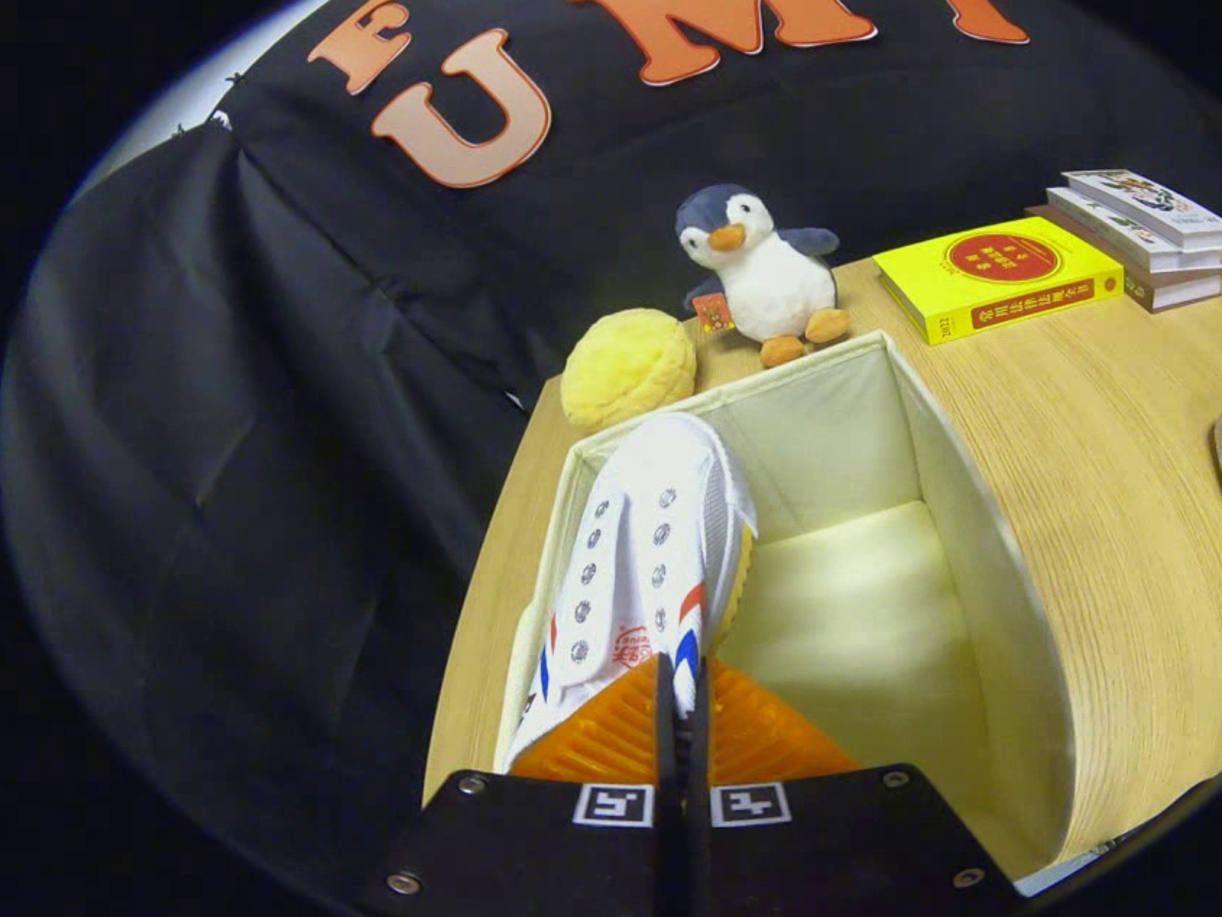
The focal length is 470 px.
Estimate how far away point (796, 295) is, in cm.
46.4
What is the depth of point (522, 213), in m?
0.678
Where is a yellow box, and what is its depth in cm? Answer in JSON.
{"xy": [995, 275], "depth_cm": 38.9}
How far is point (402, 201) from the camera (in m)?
0.649
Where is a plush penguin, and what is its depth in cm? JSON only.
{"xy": [777, 285], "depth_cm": 46.1}
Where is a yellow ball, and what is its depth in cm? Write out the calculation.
Pixel: (629, 372)
Edges: (559, 389), (690, 340)
Size in the image = √((690 − 559)² + (389 − 340)²) = 140 px
True size ≈ 15.6 cm
Depth = focal length × true size / size in the image = 470 × 15.6 / 140 = 52.4 cm
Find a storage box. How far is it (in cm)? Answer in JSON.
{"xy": [893, 632], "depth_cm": 26.8}
